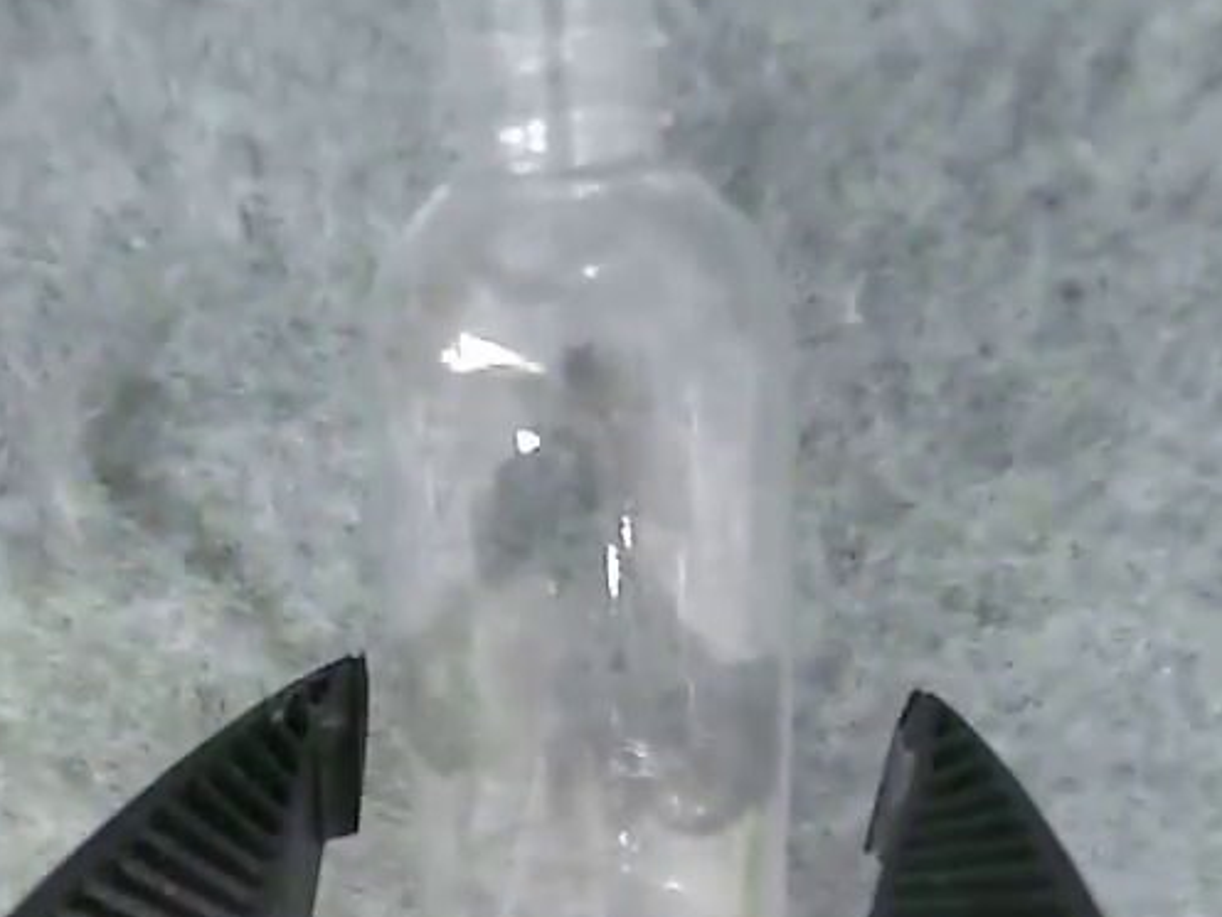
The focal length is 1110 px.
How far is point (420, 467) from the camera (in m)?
0.124
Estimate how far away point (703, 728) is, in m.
0.133
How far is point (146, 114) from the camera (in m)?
0.119
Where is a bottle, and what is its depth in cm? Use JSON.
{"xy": [585, 674], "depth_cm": 12.9}
